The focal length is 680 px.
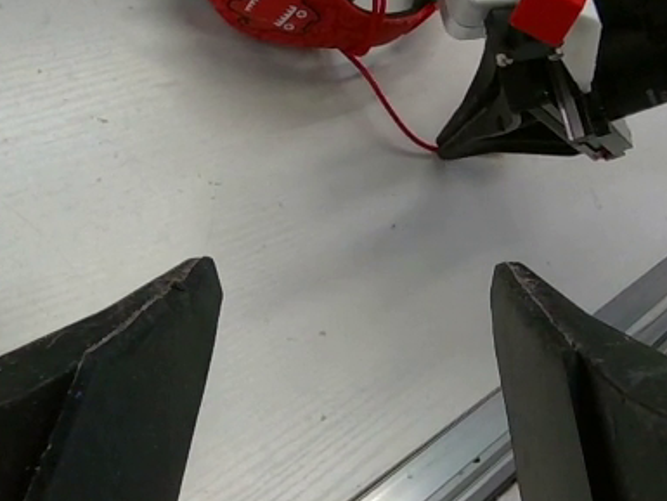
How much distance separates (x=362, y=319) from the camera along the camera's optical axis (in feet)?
1.099

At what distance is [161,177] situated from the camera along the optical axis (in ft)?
1.028

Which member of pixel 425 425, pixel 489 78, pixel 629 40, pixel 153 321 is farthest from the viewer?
pixel 425 425

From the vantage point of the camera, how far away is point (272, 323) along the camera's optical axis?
1.033ft

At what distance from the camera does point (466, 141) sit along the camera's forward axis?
0.348 m

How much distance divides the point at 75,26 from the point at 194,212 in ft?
0.340

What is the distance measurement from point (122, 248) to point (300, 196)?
0.294 feet

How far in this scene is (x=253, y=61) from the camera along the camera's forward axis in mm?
353

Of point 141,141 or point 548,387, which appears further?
point 141,141

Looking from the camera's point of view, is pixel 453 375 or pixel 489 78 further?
pixel 453 375

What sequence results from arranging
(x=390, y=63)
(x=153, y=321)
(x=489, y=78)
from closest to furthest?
(x=153, y=321)
(x=489, y=78)
(x=390, y=63)

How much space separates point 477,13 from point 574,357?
0.162 metres

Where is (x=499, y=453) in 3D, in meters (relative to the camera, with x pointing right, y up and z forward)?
(0.084, -0.102, 0.347)

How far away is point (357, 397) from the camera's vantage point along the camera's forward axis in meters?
0.322

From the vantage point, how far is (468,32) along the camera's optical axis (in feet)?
0.754

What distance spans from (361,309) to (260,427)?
0.074 meters

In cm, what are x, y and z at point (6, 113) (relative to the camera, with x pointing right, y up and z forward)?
(-13.8, 5.8, 29.2)

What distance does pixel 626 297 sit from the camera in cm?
41.8

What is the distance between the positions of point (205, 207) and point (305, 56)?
0.355 ft

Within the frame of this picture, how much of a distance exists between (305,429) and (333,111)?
16.4 cm

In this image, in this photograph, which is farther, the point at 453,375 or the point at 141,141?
the point at 453,375

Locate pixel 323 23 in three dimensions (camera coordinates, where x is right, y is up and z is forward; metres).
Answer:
(-0.005, 0.109, 0.322)

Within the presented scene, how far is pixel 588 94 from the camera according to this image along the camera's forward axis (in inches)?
10.37
